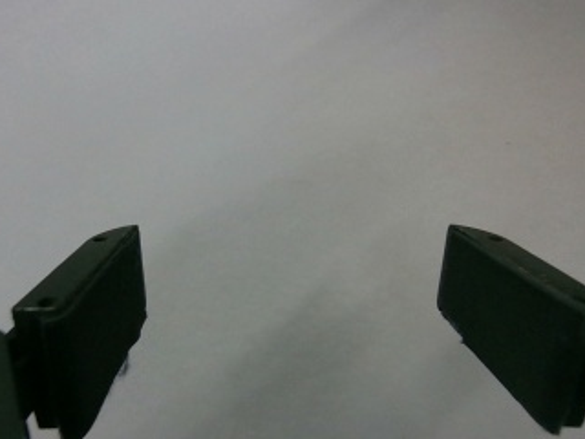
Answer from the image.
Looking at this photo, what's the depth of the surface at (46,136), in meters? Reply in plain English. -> The surface at (46,136) is at a depth of 0.204 m.
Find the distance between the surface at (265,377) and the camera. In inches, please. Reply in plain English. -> The surface at (265,377) lies at roughly 5.1 in from the camera.
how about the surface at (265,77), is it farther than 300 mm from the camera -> no
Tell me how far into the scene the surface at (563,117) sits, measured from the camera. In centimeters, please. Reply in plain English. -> Looking through the camera, the surface at (563,117) is about 17.3 cm away.
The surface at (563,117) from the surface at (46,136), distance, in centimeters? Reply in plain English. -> The direct distance between the surface at (563,117) and the surface at (46,136) works out to 24.7 cm.
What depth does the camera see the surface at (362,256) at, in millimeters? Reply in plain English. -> The surface at (362,256) appears at a camera distance of 149 mm.
